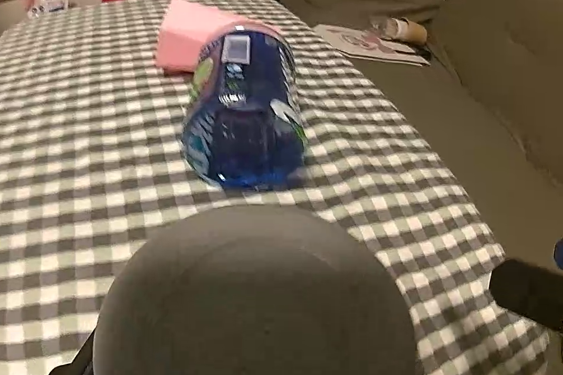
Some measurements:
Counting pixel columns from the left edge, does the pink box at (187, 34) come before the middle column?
Yes

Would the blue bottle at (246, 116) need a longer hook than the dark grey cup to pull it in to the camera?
Yes

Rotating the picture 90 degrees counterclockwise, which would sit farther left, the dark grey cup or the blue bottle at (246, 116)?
The blue bottle

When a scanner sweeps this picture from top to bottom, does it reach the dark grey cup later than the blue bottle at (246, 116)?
Yes

